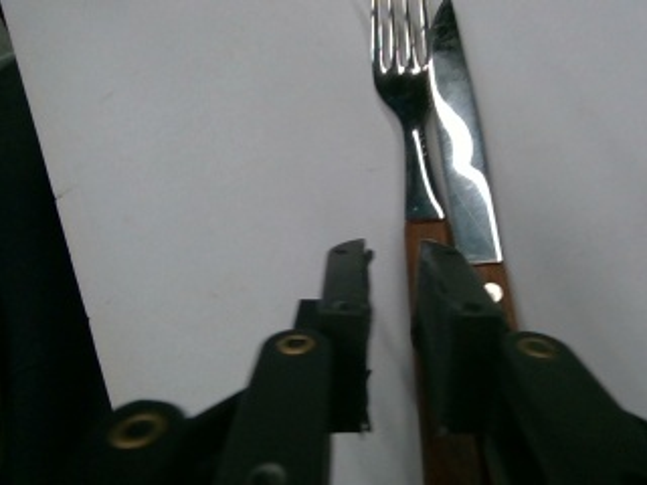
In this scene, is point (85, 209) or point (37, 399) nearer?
point (85, 209)

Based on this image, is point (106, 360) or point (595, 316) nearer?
point (595, 316)

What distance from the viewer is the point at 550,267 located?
0.13 m

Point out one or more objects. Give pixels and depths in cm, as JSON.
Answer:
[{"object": "fork", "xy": [405, 91], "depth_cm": 16.0}]

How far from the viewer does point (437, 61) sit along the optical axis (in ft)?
0.53

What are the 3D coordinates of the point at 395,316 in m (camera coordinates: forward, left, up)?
(0.133, -0.022, -0.023)

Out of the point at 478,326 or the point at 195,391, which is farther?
the point at 195,391

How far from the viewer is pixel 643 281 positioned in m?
0.12

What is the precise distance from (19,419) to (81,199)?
10.9 centimetres

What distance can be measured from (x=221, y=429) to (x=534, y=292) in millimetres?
102

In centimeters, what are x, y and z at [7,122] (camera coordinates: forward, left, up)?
(26.1, 18.1, 6.9)

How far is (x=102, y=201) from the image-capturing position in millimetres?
166

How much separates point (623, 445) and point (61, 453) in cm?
21.5

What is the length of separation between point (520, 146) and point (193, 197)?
0.379 feet

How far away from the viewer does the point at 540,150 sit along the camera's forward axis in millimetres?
143

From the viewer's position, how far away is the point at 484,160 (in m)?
0.15

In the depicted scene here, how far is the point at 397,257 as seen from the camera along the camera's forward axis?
13.9 centimetres

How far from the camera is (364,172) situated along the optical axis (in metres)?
0.15
